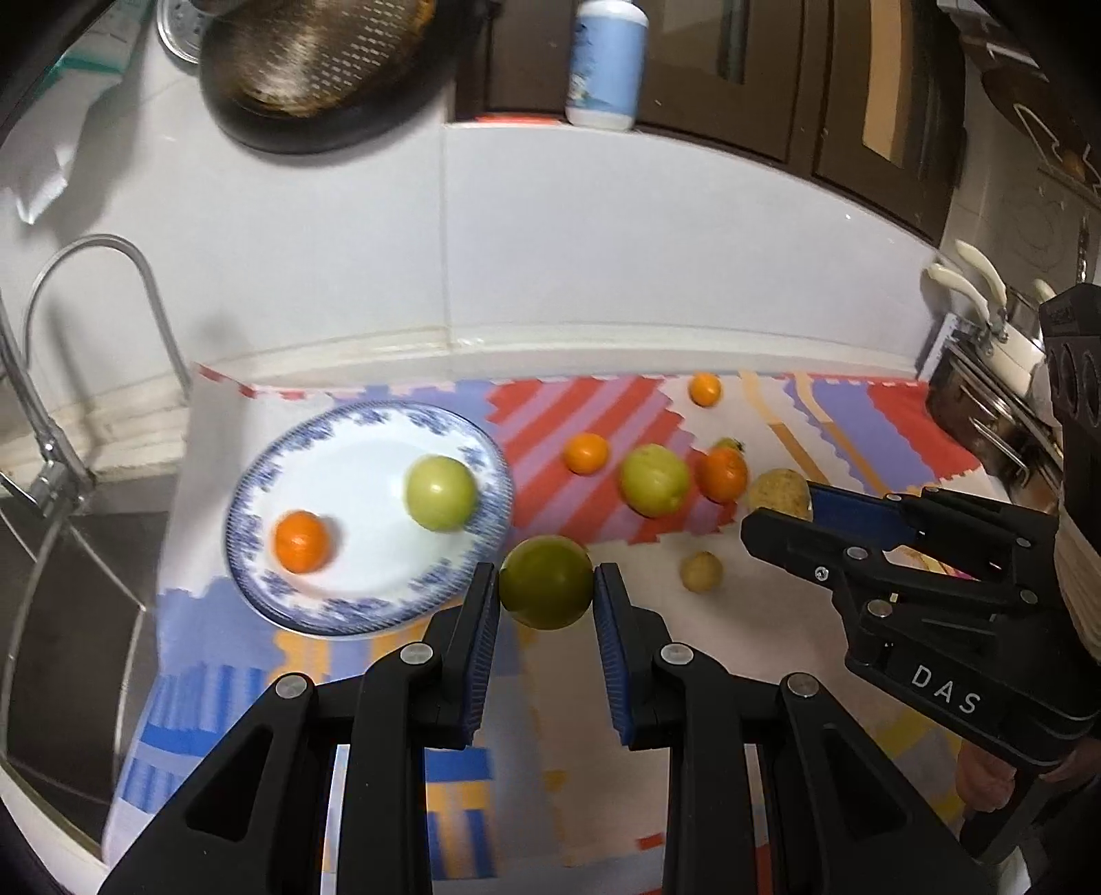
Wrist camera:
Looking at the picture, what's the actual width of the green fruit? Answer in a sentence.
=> The green fruit is roughly 26 mm across.
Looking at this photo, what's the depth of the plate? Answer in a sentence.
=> The z-distance from the camera to the plate is 321 mm.
